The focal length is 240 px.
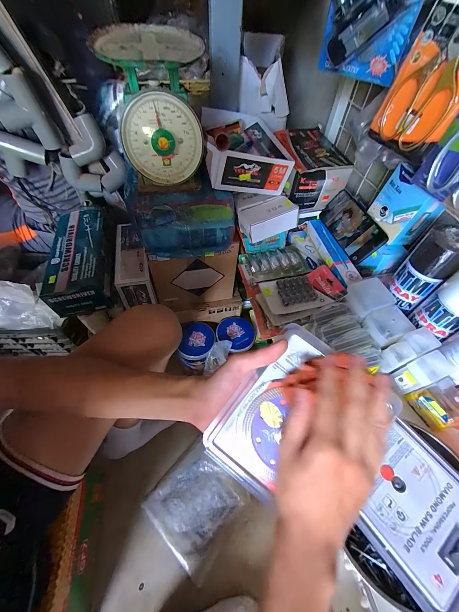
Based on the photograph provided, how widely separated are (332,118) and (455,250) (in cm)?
49.7

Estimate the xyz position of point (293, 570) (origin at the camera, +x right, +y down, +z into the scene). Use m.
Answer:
(0.051, 0.213, 0.196)

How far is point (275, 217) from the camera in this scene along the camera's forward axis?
19.23 inches

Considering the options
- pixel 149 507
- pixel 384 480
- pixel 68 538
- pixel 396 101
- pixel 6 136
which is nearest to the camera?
pixel 384 480

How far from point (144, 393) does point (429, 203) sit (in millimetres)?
517

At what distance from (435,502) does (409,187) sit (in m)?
0.463

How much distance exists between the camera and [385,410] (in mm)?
228

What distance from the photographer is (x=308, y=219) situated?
0.582 m

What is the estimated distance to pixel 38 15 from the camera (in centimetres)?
39.9

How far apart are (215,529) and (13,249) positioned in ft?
3.423

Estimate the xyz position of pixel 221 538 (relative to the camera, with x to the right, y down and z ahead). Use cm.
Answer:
(-2.0, 54.6, 57.2)

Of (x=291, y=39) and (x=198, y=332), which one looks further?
(x=291, y=39)

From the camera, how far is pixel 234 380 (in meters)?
0.270

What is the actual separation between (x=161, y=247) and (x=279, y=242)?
0.261 metres

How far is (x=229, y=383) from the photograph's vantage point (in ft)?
0.889

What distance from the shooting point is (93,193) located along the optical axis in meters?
0.654

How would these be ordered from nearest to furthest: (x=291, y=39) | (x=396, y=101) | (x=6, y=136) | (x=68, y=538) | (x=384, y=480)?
(x=384, y=480) < (x=396, y=101) < (x=68, y=538) < (x=6, y=136) < (x=291, y=39)

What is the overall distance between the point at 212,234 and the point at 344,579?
743 millimetres

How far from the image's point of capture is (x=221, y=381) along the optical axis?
0.897ft

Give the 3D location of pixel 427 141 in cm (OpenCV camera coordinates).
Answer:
(29.1, -24.2, 35.8)

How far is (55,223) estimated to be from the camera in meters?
0.736

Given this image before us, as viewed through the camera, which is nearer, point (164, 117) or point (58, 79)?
point (164, 117)

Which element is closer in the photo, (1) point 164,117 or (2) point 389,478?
(2) point 389,478
